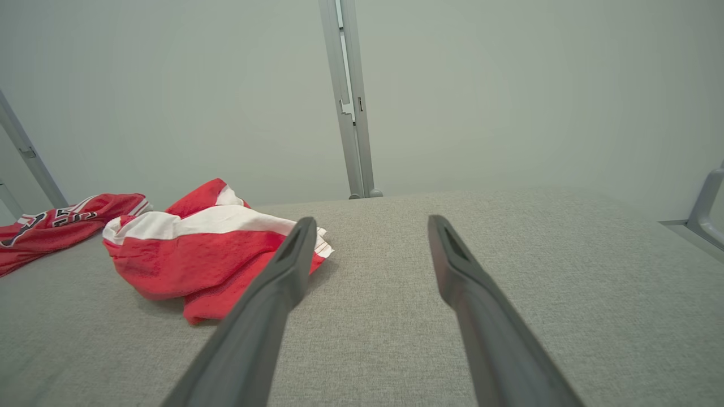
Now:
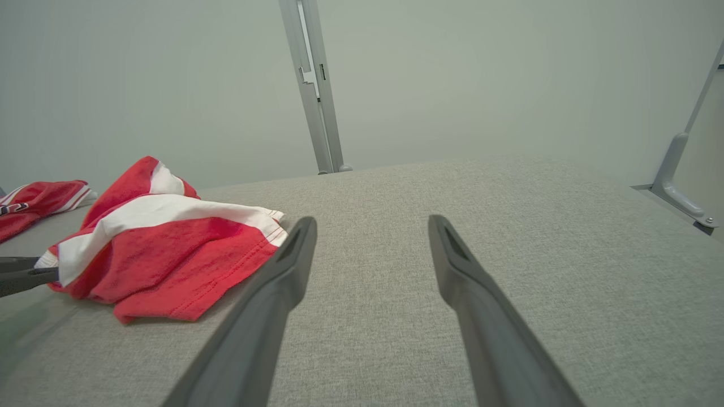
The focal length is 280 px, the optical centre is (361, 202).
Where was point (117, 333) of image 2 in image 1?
[186, 333]
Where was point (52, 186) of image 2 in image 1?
[117, 198]
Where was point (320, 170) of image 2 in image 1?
[352, 194]
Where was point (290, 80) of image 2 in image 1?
[329, 110]
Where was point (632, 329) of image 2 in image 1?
[658, 359]
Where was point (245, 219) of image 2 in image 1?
hidden
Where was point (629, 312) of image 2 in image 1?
[656, 344]
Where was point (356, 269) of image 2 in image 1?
[397, 289]
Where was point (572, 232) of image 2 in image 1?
[602, 266]
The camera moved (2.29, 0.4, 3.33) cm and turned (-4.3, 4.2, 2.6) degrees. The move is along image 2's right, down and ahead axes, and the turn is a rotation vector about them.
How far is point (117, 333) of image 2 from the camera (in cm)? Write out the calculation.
In image 1: (186, 333)
Lens distortion: too large to triangulate
Depth by eye ≈ 22.3 cm
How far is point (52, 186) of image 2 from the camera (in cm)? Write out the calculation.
In image 1: (117, 198)
Lens distortion: too large to triangulate
Depth by eye ≈ 46.4 cm
